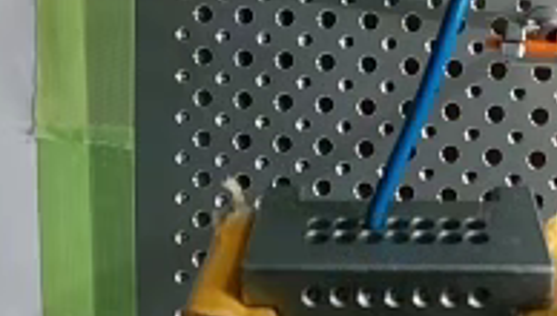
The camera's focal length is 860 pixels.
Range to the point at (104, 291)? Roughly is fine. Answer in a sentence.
Seen from the camera, the point at (104, 291) lies at a depth of 45 cm.
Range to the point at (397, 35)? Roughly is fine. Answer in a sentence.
Seen from the camera, the point at (397, 35) lies at a depth of 39 cm.
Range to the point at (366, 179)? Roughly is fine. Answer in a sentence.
Seen from the camera, the point at (366, 179) lies at a depth of 41 cm.
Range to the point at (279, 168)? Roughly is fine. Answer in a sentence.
Seen from the camera, the point at (279, 168) lies at a depth of 42 cm.
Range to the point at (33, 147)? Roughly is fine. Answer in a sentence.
Seen from the camera, the point at (33, 147) lies at a depth of 45 cm.
